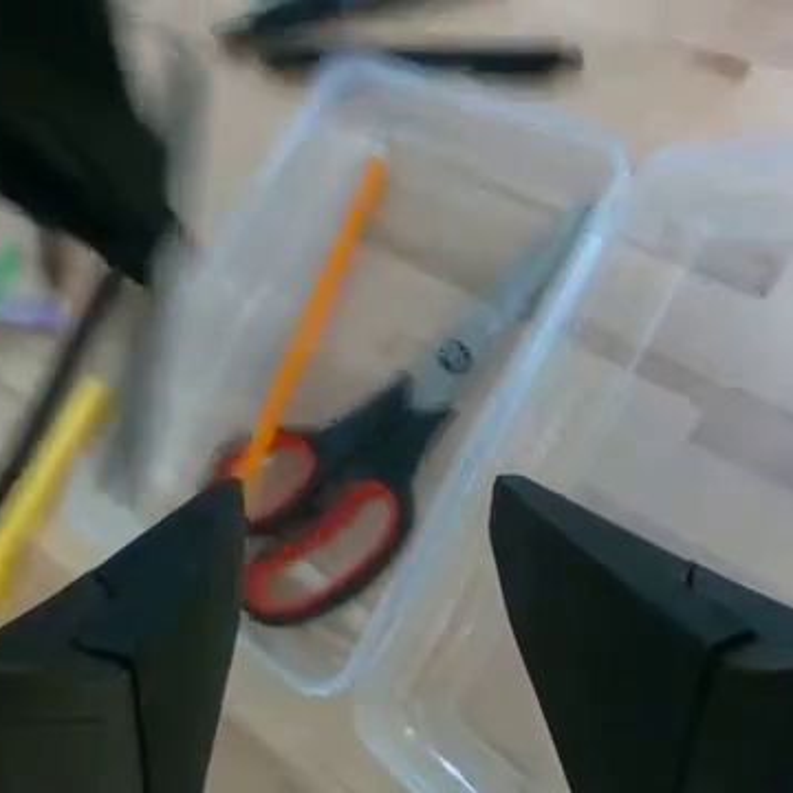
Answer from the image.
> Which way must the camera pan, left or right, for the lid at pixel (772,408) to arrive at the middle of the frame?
right
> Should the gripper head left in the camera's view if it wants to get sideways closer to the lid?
no
